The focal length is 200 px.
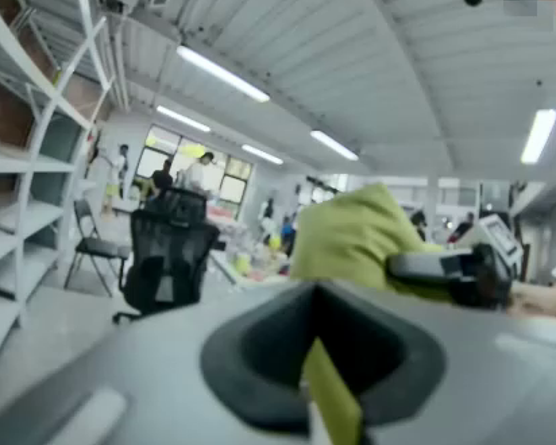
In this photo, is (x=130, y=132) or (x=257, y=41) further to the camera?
(x=130, y=132)

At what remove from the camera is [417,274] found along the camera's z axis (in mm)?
157

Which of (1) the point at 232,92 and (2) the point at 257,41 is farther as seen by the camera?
(1) the point at 232,92

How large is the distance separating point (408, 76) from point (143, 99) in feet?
17.82

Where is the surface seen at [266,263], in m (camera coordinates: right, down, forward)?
(-0.075, 0.263, 1.325)

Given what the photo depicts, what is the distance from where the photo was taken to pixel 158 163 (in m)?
4.67

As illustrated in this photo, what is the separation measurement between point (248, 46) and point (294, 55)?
54.4 centimetres

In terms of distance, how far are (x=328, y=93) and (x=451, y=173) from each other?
2.85m

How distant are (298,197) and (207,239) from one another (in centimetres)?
333.9

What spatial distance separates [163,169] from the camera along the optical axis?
142.29 inches

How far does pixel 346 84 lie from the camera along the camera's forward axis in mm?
1965

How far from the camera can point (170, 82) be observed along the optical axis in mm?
3008

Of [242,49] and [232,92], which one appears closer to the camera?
[242,49]

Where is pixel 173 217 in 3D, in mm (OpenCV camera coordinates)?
(-553, -11, 1055)

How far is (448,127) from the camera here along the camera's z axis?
199.0 centimetres

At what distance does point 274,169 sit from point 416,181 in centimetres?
312.8

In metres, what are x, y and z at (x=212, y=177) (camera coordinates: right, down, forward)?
(-1.411, -0.924, 4.244)

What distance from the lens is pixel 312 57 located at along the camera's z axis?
5.529 feet

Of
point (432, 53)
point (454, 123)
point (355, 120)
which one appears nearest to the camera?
point (432, 53)

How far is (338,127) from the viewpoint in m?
3.14

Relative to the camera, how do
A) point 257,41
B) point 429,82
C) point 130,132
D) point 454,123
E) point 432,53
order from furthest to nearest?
point 130,132 > point 454,123 > point 257,41 > point 429,82 > point 432,53

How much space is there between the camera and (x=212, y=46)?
6.150ft

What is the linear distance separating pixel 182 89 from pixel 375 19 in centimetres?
353.3
